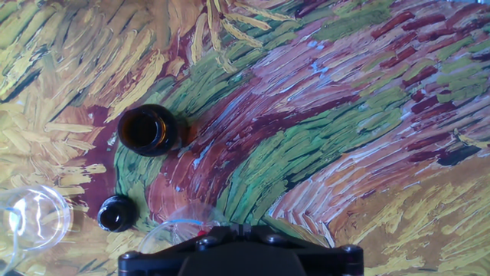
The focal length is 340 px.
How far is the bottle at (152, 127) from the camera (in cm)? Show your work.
True size ~ 5.1 cm
Edge pixels: (152, 104), (152, 156)
Size in the image = 156 - 104 = 52 px
Distance from the camera = focal length * true size / size in the image = 340 * 5.1 / 52 = 33.3 cm
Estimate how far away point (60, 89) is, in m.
0.427
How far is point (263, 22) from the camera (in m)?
0.429
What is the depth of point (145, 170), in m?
0.426
